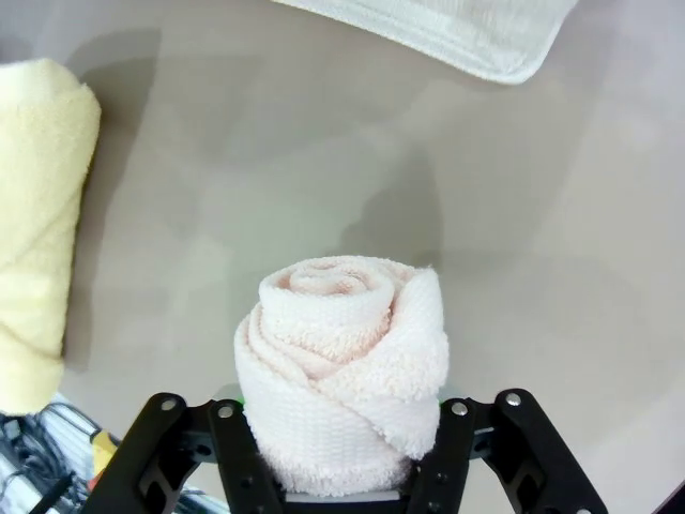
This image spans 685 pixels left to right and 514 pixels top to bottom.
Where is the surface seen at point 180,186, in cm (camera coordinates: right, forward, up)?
(-8.4, 18.3, 4.0)

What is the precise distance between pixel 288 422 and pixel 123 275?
0.168 m

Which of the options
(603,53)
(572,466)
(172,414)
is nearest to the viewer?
(572,466)

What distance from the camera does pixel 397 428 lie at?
0.088 m

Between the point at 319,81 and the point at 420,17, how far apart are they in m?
0.054

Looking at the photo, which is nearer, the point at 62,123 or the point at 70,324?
the point at 62,123

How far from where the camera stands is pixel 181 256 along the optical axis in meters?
0.193

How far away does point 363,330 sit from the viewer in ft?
0.324

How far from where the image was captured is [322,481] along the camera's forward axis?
86 mm

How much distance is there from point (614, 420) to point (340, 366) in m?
0.199

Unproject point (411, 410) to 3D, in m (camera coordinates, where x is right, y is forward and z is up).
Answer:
(0.017, 0.090, -0.036)

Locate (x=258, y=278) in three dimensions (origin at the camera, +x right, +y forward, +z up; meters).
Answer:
(-0.042, 0.189, -0.007)

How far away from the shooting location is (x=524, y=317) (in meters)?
0.173

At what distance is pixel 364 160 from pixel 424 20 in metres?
0.066

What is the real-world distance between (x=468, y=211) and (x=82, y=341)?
25.8 centimetres

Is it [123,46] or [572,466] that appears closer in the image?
[572,466]

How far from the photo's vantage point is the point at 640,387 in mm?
172

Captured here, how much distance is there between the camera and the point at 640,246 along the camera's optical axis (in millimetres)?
154

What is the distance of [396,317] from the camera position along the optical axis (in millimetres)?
103

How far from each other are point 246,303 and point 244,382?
10.0 centimetres

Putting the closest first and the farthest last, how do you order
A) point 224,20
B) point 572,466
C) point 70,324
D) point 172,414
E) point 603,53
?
point 572,466 < point 172,414 < point 603,53 < point 224,20 < point 70,324

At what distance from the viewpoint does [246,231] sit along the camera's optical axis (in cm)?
18.4
